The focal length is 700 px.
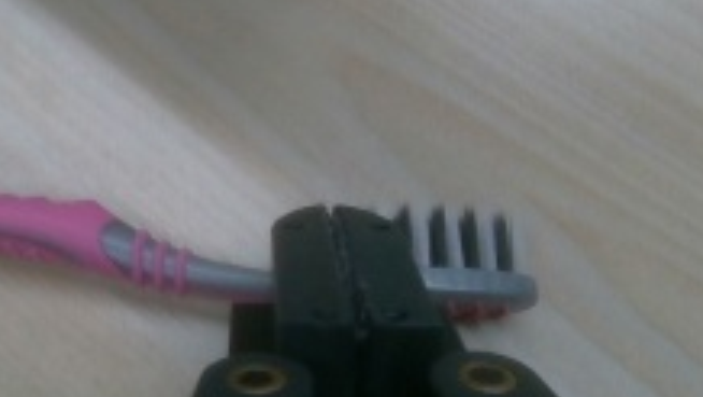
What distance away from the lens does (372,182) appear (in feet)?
0.436

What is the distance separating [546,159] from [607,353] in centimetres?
3.8

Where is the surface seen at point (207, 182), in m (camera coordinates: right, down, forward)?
(-0.027, -0.003, 0.127)

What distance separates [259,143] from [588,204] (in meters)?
0.064

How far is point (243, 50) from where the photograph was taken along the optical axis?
0.456 ft

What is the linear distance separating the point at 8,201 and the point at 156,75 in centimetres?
3.8

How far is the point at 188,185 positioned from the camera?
126 mm

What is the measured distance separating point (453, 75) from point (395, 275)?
7.0 centimetres

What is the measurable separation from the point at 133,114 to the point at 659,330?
104 mm

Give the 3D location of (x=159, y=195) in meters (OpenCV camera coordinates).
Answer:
(-0.035, -0.001, 0.124)

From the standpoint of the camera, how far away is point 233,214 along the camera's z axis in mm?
125

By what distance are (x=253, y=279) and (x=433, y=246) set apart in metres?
0.037

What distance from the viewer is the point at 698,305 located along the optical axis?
0.136 metres

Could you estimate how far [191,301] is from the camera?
11.8 cm

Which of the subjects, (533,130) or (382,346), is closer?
(382,346)

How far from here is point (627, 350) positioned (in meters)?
0.130

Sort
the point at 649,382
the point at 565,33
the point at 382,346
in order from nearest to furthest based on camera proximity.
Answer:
the point at 382,346 → the point at 649,382 → the point at 565,33

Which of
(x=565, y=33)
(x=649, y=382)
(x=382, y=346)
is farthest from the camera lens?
(x=565, y=33)

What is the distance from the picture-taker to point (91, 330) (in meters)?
0.113

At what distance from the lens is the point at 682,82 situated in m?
0.155

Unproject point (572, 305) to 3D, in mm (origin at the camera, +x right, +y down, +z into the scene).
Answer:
(39, 19, 131)

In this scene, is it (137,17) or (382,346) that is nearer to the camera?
(382,346)

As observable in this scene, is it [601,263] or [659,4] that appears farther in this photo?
[659,4]
